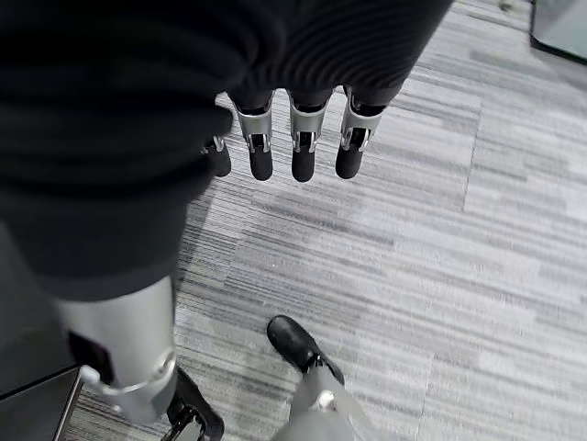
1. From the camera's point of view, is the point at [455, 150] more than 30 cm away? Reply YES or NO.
YES
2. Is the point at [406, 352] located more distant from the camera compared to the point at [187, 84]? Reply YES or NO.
YES
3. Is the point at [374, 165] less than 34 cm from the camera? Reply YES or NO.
NO
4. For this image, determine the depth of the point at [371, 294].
About 59.6 cm
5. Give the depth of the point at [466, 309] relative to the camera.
About 58.7 cm
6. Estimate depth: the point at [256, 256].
About 61.5 cm
